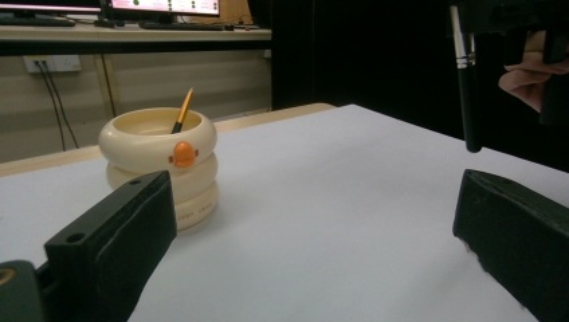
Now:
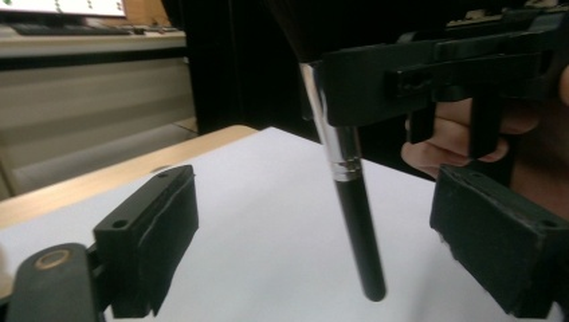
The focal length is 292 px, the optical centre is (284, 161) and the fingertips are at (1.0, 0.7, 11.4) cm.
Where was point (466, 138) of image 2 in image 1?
[541, 57]
